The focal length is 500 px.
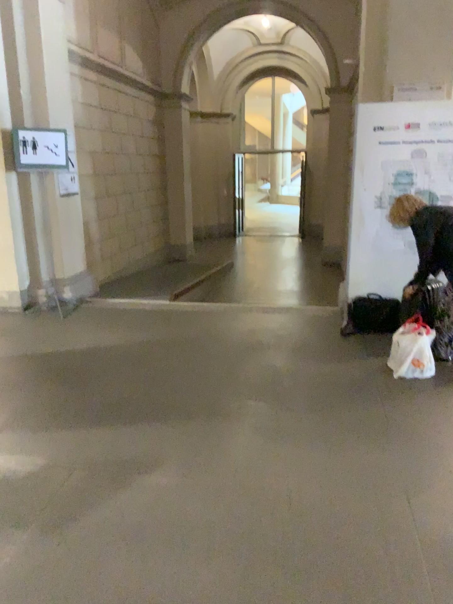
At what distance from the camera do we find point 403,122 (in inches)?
163

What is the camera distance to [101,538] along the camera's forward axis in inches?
81.2

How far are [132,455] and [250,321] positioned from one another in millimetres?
2400

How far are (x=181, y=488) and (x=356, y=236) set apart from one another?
2887mm

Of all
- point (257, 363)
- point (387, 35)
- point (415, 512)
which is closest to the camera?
point (415, 512)

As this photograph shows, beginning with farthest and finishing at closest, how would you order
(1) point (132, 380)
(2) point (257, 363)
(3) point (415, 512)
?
(2) point (257, 363) → (1) point (132, 380) → (3) point (415, 512)

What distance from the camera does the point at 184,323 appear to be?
4.82 meters

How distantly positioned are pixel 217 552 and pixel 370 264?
10.3ft

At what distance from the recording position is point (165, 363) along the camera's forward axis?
3.90 m

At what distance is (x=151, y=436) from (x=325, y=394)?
1203mm

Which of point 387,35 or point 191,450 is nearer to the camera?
point 191,450

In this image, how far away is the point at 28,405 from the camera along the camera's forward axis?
3.21 m

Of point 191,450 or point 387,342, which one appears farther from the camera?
point 387,342

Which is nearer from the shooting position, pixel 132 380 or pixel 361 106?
pixel 132 380

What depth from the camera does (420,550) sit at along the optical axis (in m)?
1.99

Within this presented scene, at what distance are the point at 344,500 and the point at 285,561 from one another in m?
0.47

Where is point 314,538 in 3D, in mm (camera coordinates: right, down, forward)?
(351, 965, 2049)

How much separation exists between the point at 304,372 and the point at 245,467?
1283 millimetres

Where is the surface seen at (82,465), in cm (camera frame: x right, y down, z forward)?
(-74, 84, 256)

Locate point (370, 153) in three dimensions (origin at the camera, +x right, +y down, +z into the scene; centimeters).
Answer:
(121, -124, 427)

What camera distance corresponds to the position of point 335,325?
4.69 meters

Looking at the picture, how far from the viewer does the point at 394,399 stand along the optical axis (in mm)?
3238

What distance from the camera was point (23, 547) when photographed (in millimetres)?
2025
